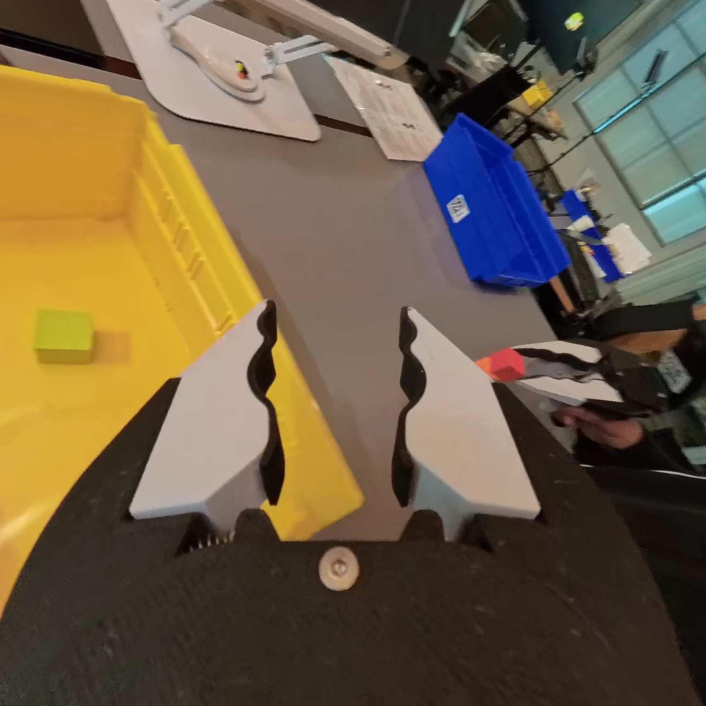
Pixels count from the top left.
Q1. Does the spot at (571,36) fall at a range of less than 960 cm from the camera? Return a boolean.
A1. True

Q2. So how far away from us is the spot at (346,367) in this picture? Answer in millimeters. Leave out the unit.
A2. 356

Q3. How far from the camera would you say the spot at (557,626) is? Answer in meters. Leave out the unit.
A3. 0.05

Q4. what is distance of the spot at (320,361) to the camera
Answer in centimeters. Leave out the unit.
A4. 34

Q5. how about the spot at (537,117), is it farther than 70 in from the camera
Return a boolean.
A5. True

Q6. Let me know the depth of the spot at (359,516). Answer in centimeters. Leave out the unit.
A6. 30

